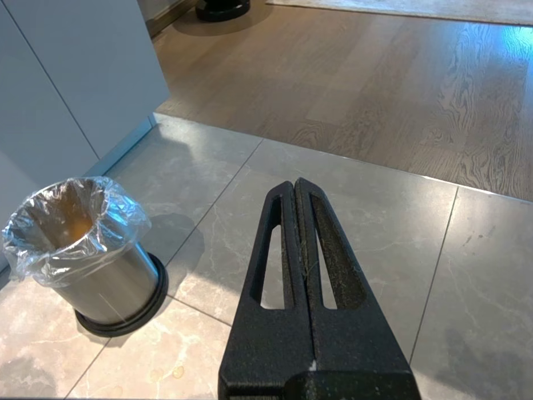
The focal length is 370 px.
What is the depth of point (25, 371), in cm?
79.9
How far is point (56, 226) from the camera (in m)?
0.756
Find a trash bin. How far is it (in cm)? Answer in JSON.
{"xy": [80, 252], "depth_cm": 62.4}
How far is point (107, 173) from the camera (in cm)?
116.1
